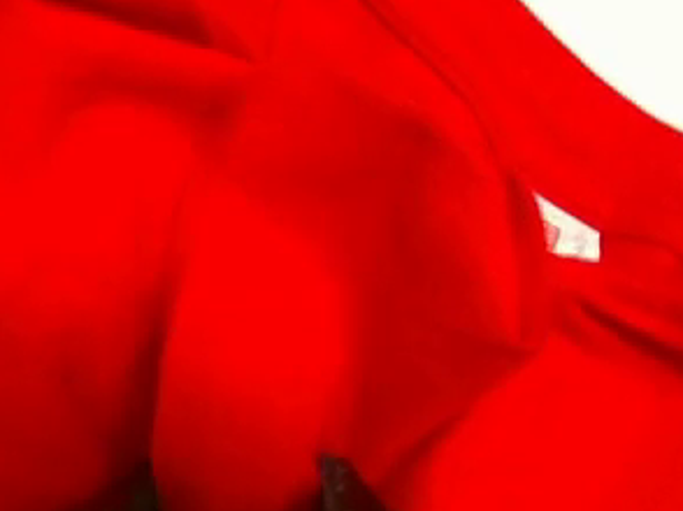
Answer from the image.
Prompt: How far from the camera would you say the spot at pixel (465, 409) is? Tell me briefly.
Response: About 0.161 m from the camera.

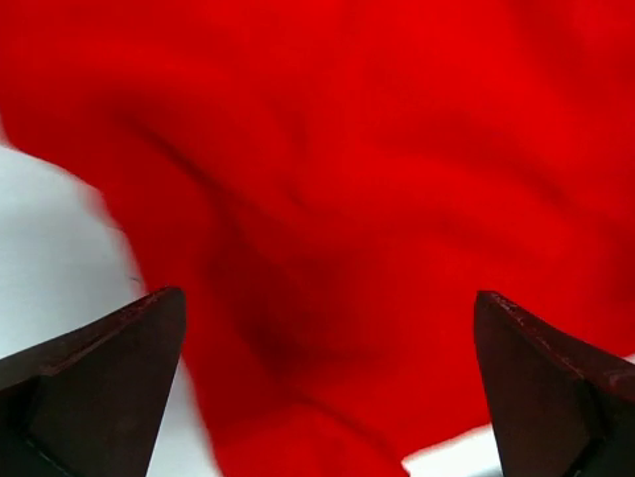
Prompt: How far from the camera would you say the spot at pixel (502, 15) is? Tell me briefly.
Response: About 0.198 m from the camera.

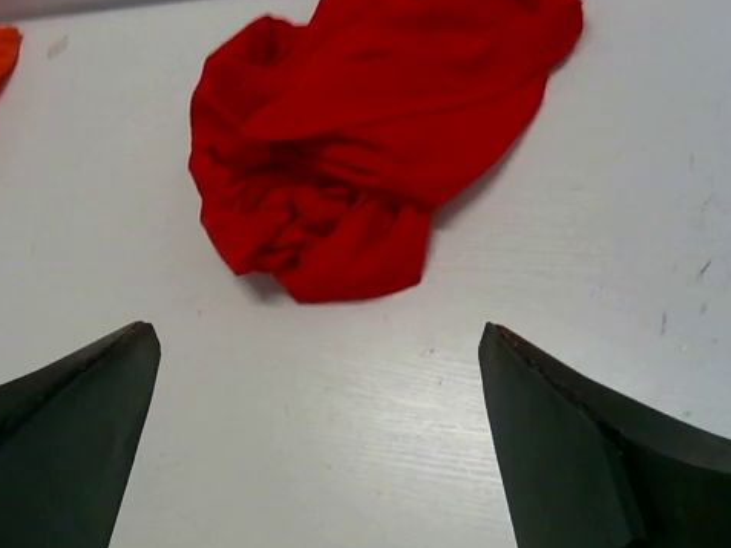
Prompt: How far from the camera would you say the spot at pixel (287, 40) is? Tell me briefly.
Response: About 0.478 m from the camera.

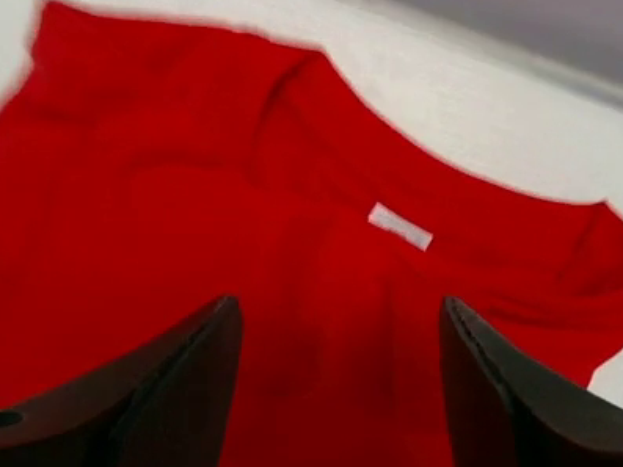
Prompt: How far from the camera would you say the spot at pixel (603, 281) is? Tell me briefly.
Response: About 0.235 m from the camera.

